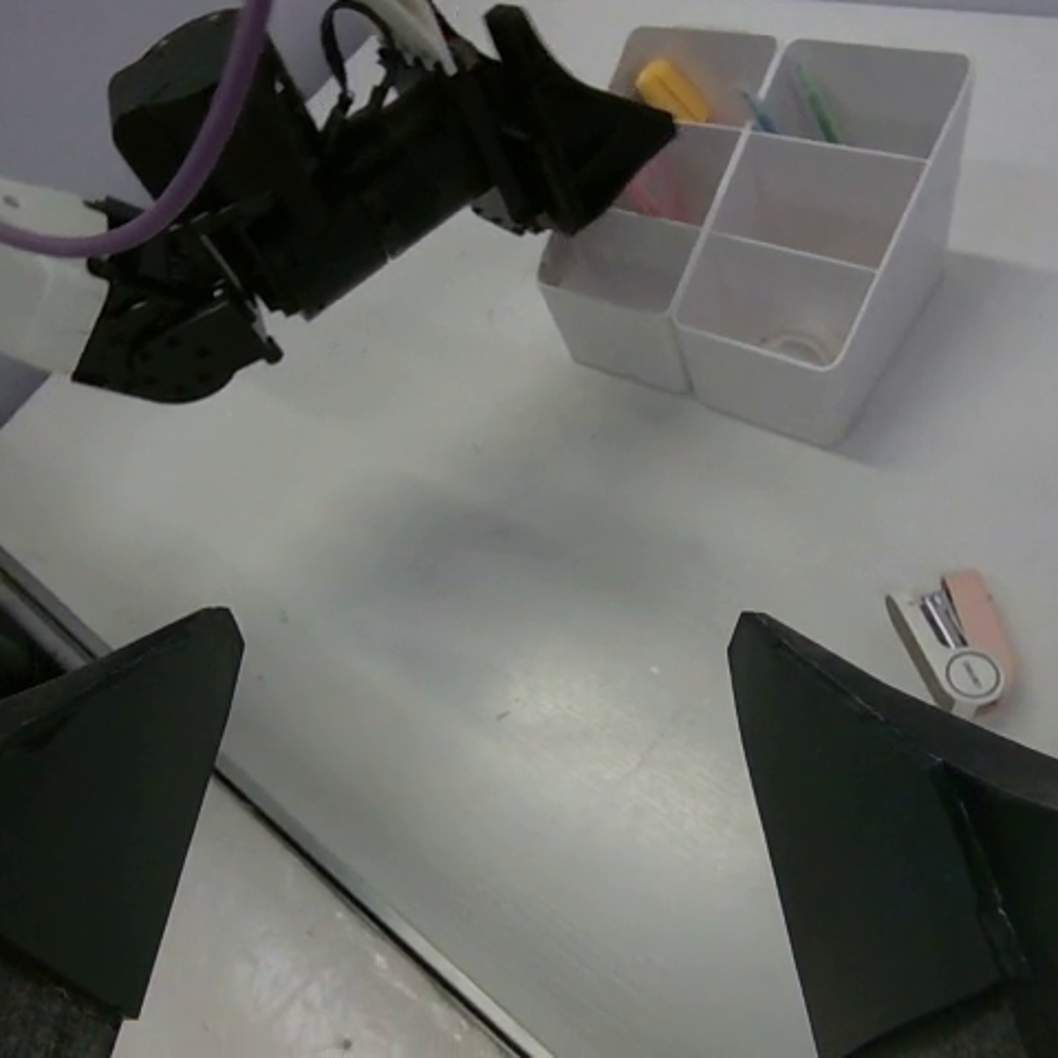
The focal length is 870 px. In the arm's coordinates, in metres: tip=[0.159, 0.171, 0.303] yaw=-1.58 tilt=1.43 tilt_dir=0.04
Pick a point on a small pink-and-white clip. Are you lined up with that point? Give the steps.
Small pink-and-white clip: pixel (957, 644)
Going straight down, the gripper lands at: (732, 892)
Error right in the picture ~ 0.113 m
Error up in the picture ~ 0.092 m
Picture right, in the arm's axes = (cos(yaw), sin(yaw)) = (cos(-1.58), sin(-1.58)) = (-0.009, -1.000)
Picture up, in the arm's axes = (-sin(yaw), cos(yaw)) = (1.000, -0.009)
Move = error right * picture right + error up * picture up = 0.113 * (-0.009, -1.000) + 0.092 * (1.000, -0.009) = (0.091, -0.114) m
Target = tip + move = (0.159, 0.171) + (0.091, -0.114) = (0.250, 0.057) m
Length of the move = sqrt(0.091**2 + (-0.114)**2) = 0.146 m
Lined up (within 0.02 m)? 0.146 >= 0.02, so no
